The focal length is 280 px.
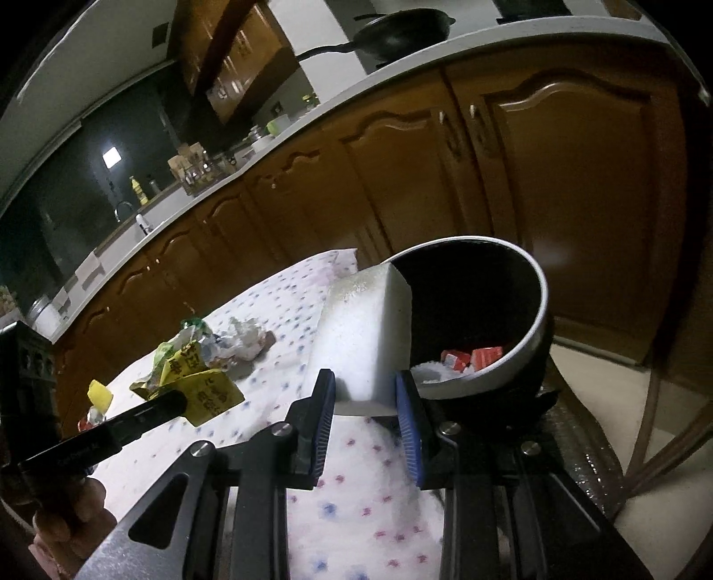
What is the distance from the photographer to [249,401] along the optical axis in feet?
0.88

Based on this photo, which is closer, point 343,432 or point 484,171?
point 343,432

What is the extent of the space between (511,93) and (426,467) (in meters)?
0.54

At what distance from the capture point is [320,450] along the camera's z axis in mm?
80

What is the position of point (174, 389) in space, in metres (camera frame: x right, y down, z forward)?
(-0.132, 0.059, 0.155)

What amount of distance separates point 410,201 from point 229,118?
5.983 feet

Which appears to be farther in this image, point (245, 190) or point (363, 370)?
point (245, 190)

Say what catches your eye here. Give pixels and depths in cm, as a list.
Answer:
- white foam block (366, 338): 13.0 cm
- bin (534, 330): 15.9 cm

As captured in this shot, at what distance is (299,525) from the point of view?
0.14 meters

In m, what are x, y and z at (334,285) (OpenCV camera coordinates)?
(-0.017, -0.013, 0.170)

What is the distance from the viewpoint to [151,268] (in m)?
1.17

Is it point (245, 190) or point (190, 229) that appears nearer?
point (190, 229)

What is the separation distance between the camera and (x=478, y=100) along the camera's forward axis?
36.7 centimetres

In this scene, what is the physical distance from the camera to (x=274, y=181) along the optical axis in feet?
3.72

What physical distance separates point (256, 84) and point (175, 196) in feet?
3.14

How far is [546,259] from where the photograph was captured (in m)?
0.50

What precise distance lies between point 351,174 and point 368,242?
0.27 metres

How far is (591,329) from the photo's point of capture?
0.50 metres
